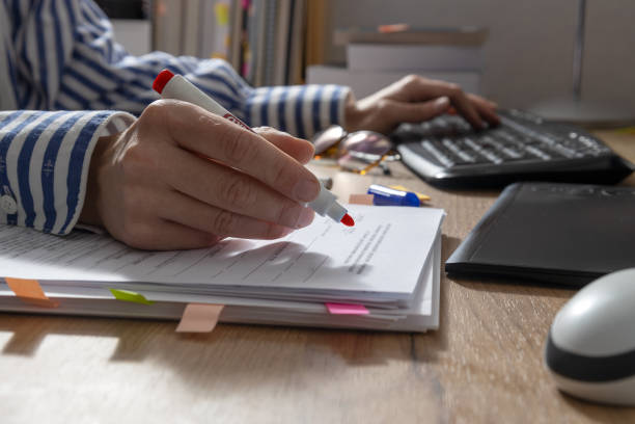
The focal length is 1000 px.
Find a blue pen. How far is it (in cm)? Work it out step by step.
Position in the image: (392, 196)
Opposite edges: (367, 191), (419, 202)
Size in pixels = √((419 − 367)² + (202 − 191)²) = 53 px
Real size ≈ 4.0 cm
Depth = focal length × real size / size in pixels = 1000 × 4.0 / 53 = 75.5 cm
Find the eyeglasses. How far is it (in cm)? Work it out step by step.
Position in the image: (355, 149)
Opposite edges: (313, 141), (398, 157)
Size in pixels = √((398 − 313)² + (157 − 141)²) = 86 px
Real size ≈ 8.3 cm
Depth = focal length × real size / size in pixels = 1000 × 8.3 / 86 = 96.5 cm
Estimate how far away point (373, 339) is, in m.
0.536
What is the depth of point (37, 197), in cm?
67.1
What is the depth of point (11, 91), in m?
0.960
